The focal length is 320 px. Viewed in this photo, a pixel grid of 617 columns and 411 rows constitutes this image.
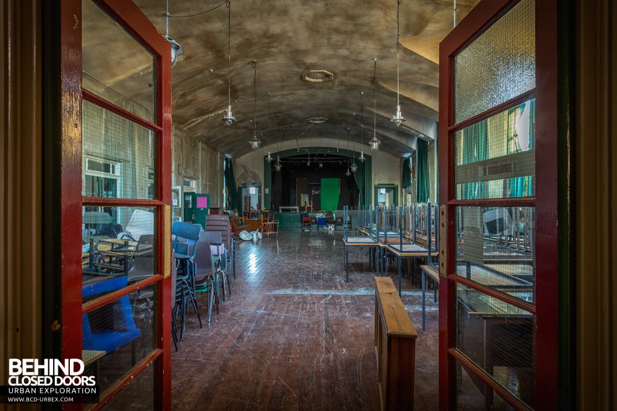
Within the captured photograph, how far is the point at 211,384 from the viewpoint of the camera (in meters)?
2.03

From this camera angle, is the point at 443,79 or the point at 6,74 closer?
the point at 6,74

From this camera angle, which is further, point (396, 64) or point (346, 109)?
point (346, 109)

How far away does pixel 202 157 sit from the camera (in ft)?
38.8

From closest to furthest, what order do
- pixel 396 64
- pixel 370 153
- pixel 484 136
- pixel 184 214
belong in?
1. pixel 484 136
2. pixel 396 64
3. pixel 184 214
4. pixel 370 153

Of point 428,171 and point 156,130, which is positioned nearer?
point 156,130

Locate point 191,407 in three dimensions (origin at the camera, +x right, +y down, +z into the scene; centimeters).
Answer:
(-66, 115, 181)

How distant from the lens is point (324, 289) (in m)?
4.36

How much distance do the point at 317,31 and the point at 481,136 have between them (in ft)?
16.6

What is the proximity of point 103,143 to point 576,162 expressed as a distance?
1540mm

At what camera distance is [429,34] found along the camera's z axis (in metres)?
5.33

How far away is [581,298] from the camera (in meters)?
0.83

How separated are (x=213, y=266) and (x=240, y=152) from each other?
1316cm

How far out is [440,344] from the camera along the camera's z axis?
1510 mm

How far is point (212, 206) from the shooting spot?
1318 centimetres

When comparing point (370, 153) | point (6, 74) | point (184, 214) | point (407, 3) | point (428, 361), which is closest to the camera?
point (6, 74)

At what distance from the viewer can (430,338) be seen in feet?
9.12

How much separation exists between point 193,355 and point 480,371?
6.64 feet

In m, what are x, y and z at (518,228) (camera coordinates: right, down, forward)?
(0.93, 0.10, 1.41)

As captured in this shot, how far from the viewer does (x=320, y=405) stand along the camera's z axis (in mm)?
1822

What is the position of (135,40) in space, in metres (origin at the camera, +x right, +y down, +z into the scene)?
(-0.70, -0.67, 1.29)

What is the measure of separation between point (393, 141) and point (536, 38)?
13255 mm

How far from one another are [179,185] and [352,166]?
6.98 metres
